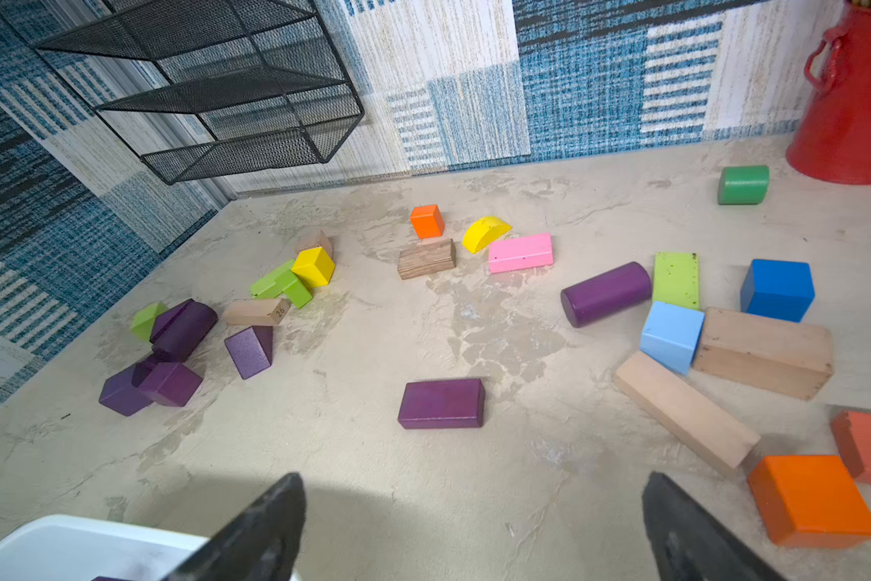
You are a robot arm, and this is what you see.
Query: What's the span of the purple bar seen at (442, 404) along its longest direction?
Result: About 0.062 m
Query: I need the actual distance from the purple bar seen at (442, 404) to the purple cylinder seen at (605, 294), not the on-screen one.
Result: About 0.140 m
